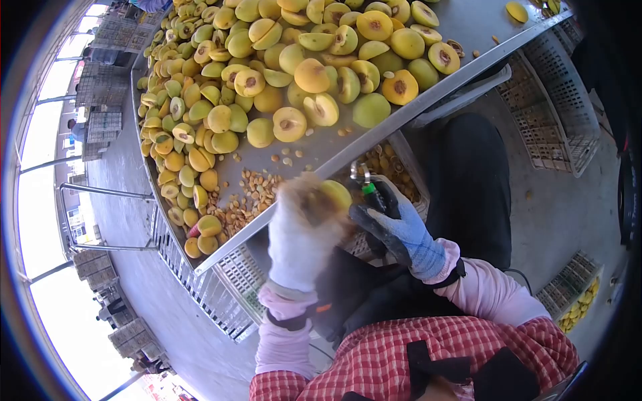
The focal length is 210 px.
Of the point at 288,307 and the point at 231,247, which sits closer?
the point at 288,307

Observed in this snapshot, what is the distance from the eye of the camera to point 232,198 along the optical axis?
44.2 centimetres

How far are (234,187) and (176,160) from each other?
0.190 meters

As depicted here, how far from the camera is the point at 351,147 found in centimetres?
29.3

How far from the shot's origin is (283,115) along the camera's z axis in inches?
12.98

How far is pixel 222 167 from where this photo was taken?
441mm

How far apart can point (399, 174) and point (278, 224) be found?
1.838ft

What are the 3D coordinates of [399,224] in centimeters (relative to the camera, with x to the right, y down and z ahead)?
(8.8, 2.9, 22.0)

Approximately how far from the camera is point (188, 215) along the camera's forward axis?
0.490 meters

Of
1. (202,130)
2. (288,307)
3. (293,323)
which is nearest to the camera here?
(288,307)

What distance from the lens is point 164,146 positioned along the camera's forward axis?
38.6 centimetres

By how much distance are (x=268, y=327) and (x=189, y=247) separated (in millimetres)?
363

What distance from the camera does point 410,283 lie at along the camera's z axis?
0.323 m

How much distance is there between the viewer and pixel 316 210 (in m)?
0.277

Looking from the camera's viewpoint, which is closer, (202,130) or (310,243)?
(310,243)

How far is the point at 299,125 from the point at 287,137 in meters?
0.032

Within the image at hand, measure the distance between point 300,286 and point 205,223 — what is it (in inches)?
12.29

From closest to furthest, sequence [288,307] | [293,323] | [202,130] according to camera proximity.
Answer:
[288,307]
[293,323]
[202,130]

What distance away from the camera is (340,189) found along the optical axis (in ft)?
0.839

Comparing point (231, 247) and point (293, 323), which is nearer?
point (293, 323)

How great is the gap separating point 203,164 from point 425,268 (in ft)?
1.571

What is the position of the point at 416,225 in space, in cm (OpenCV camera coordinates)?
(11.3, 3.2, 22.8)

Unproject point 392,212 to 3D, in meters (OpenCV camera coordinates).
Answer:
(0.085, 0.017, 0.240)
